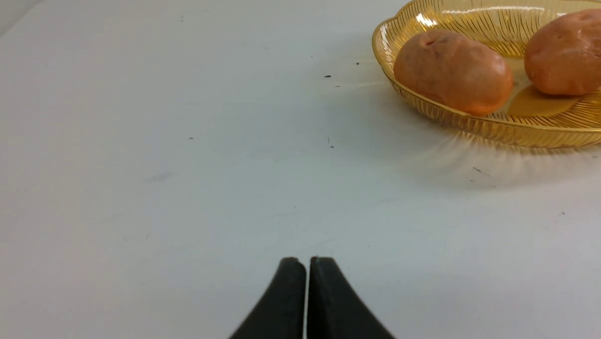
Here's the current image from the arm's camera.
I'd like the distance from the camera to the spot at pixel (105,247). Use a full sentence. The spot at pixel (105,247) has a depth from the camera of 28.8 cm.
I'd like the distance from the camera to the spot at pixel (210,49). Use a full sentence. The spot at pixel (210,49) has a depth from the camera of 49.5 cm.
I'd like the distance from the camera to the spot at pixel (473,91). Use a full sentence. The spot at pixel (473,91) has a depth from the camera of 32.0 cm.
